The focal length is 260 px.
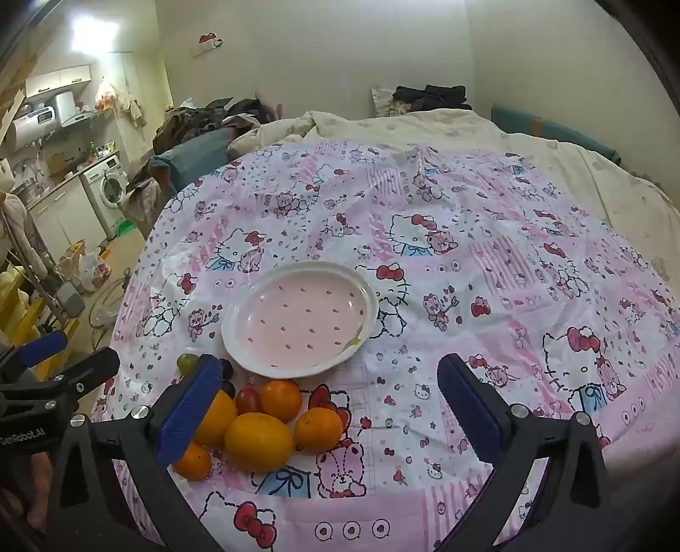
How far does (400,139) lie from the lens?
0.945 meters

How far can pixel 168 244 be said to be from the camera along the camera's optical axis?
1.638ft

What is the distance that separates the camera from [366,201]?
0.520 meters

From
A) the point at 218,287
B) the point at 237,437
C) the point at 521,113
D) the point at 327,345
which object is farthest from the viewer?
the point at 521,113

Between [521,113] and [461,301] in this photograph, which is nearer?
[461,301]

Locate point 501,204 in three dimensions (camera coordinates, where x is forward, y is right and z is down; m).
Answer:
(0.478, 0.385, -0.175)

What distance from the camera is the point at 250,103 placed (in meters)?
1.127

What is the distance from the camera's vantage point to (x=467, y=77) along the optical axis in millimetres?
1164

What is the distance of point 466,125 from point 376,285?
1125 millimetres

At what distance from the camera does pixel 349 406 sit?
237 mm

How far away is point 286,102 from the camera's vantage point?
4.328ft

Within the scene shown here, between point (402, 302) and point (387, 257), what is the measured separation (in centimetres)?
10.0

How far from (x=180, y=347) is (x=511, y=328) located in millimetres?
433

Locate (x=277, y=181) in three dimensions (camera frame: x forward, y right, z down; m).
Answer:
(0.635, -0.135, -0.262)

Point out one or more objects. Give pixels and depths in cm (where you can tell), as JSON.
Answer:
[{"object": "cream duvet", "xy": [425, 123], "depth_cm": 105.9}, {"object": "green tomato", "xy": [187, 363]}]

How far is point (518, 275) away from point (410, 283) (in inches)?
6.76

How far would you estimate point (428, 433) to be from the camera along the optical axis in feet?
0.647

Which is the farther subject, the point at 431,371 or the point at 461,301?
the point at 461,301
